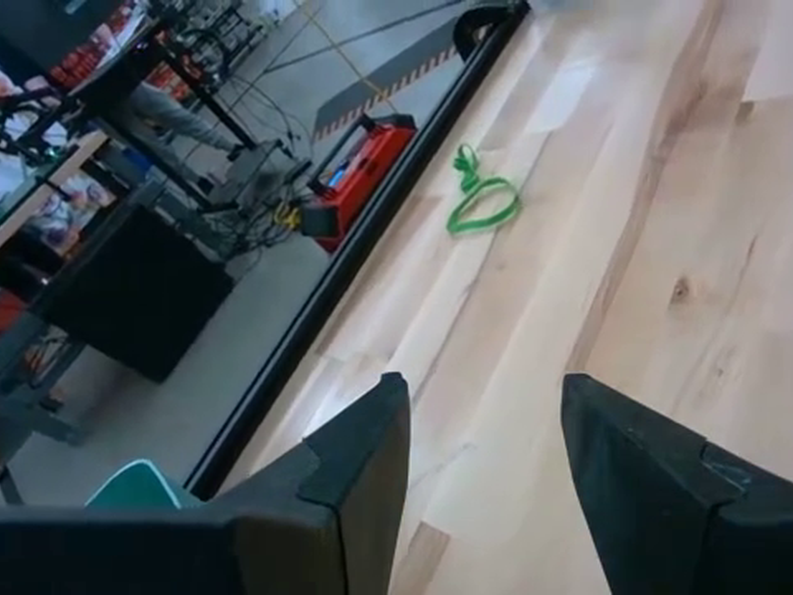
The gap from the gripper tips to the teal basket at pixel <139, 488> is around 12.1 in.
